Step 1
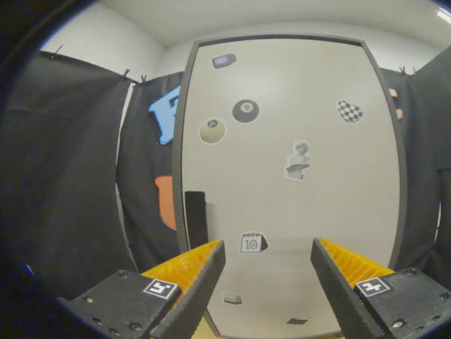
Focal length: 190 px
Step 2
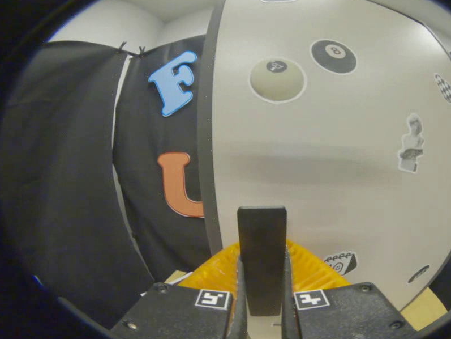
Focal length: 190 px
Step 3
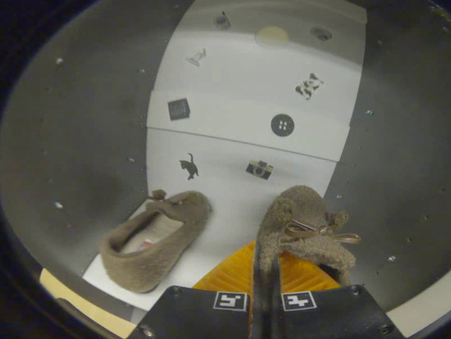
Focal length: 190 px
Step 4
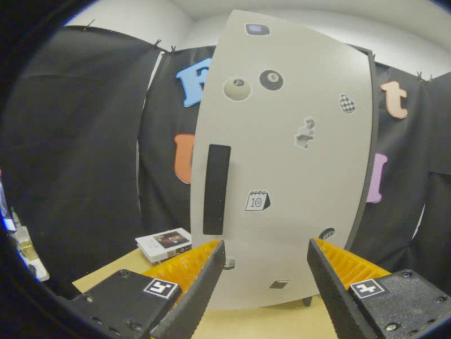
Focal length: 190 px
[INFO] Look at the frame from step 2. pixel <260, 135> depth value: 149 mm
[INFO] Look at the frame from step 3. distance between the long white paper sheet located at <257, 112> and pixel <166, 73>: 182 mm
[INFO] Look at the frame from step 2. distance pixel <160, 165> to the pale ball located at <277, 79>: 819 mm
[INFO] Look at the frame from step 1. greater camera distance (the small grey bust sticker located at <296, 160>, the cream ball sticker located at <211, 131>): the cream ball sticker
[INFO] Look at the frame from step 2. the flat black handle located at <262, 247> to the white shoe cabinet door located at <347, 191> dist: 93 mm
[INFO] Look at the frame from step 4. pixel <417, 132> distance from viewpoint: 608 mm
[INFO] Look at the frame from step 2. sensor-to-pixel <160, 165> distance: 871 mm
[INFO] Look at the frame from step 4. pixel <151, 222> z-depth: 1108 mm
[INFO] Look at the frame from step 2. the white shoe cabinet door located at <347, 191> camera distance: 134 mm
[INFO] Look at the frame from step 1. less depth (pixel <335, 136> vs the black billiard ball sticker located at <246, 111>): pixel <335, 136>
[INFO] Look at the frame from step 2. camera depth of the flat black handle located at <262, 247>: 114 mm
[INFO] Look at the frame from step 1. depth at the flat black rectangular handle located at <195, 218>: 251 mm
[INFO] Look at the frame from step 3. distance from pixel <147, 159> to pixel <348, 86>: 398 mm
